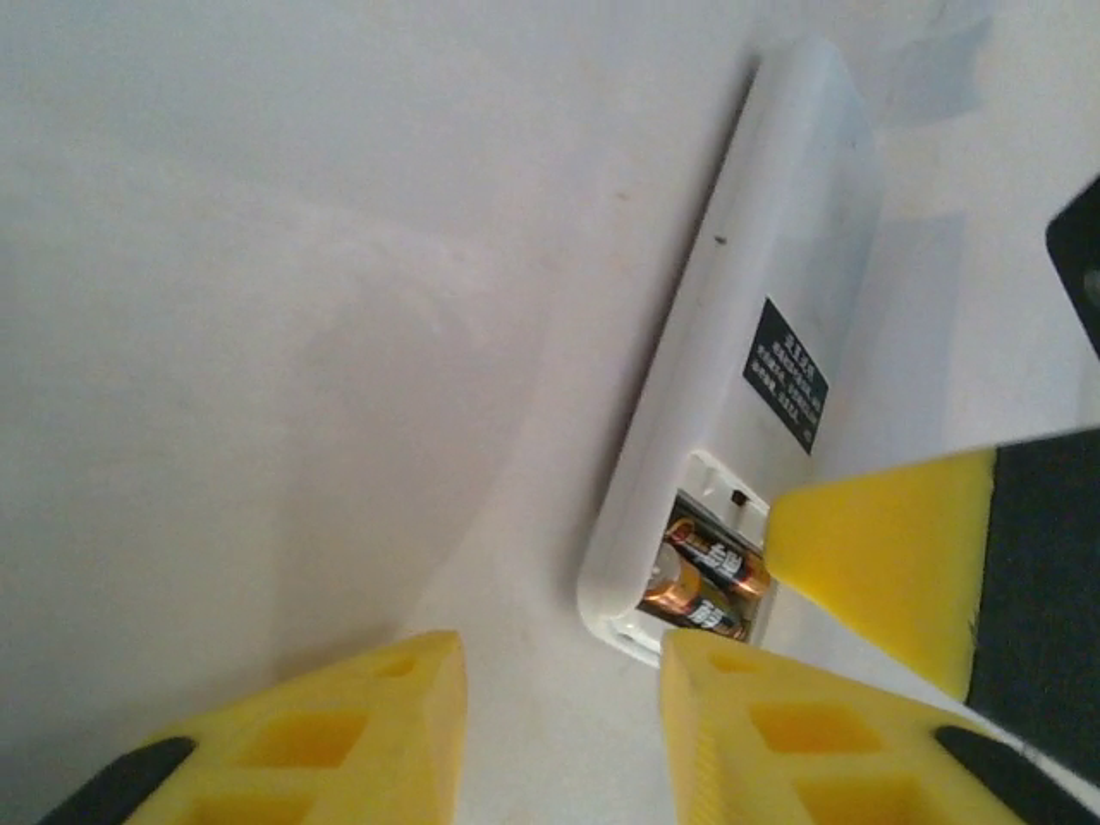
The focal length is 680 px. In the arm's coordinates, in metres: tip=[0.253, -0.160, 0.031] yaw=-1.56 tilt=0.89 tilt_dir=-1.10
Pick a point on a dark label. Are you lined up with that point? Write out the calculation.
Dark label: pixel (781, 370)
Spot straight below the gripper: (472, 626)
Gap right in the image: about 0.064 m
Gap up in the image: about 0.038 m
Image right, in the arm's axes = (cos(yaw), sin(yaw)) = (cos(-1.56), sin(-1.56)) = (0.011, -1.000)
Image up, in the arm's axes = (-sin(yaw), cos(yaw)) = (1.000, 0.011)
Move = gap right * image right + gap up * image up = 0.064 * (0.011, -1.000) + 0.038 * (1.000, 0.011) = (0.039, -0.064) m
Target = tip + move = (0.253, -0.160) + (0.039, -0.064) = (0.292, -0.224) m
Length of the move = sqrt(0.039^2 + (-0.064)^2) = 0.075 m
Lined up (within 0.02 m)? 0.075 >= 0.02, so no
